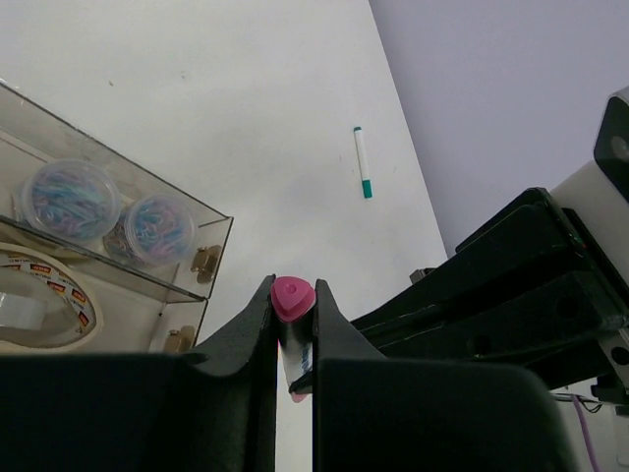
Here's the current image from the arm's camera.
Looking through the camera, the point at (429, 338) is about 15.3 centimetres away.
distance from the point at (429, 338) to the green-tipped pen at pixel (363, 162) is roughly 53.4 centimetres
Comparing the green-tipped pen at pixel (363, 162) and the point at (393, 42), the more distant object is the point at (393, 42).
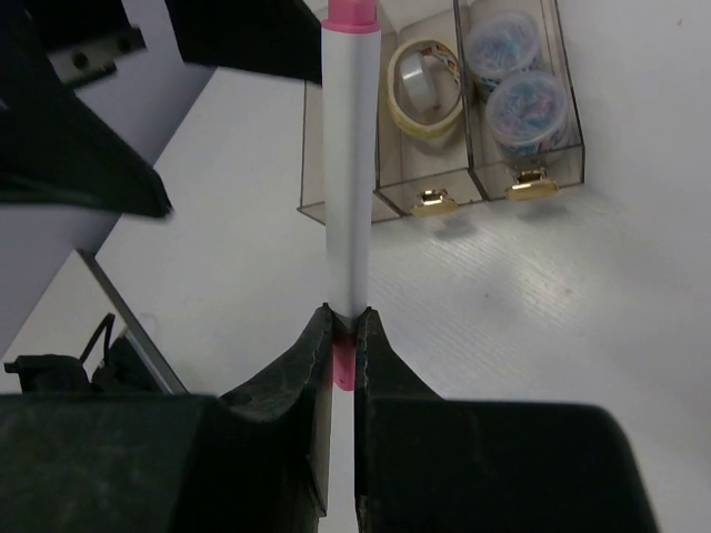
Looking through the camera, the white pen at pixel (346, 167) is about 10.3 centimetres away.
distance from the white pen at pixel (346, 167) to the point at (410, 284) is roughly 30.1 centimetres
Comparing the point at (132, 305) and the point at (413, 301), the more distant object is the point at (132, 305).
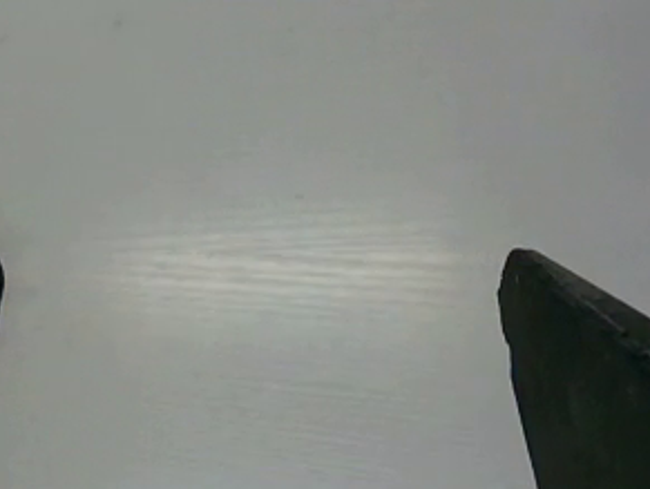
Looking through the camera, the point at (21, 166) is about 48.0 centimetres away.
distance from the point at (61, 186) to the point at (21, 166) is roughly 3.1 centimetres
Comparing the point at (550, 474) and the point at (61, 186), the more distant object is the point at (61, 186).
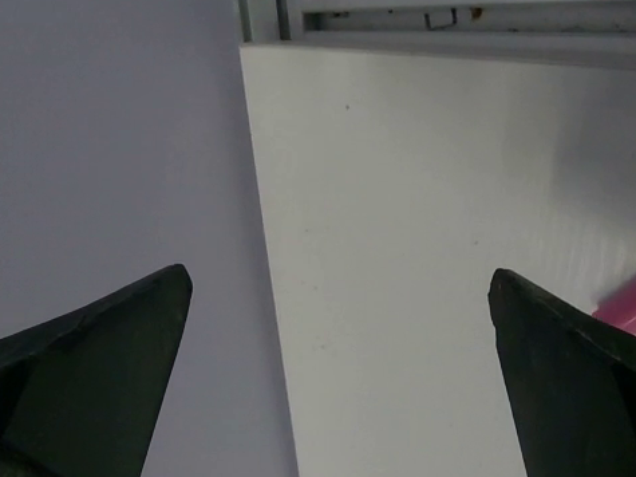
Looking through the camera, the lilac wall at pixel (66, 121) is about 20.1 centimetres away.
distance from the lilac wall at pixel (66, 121) to the metal rail at pixel (506, 8) is roughly 16.3 centimetres
Comparing the point at (173, 12) and the metal rail at pixel (506, 8), the more distant object is the point at (173, 12).
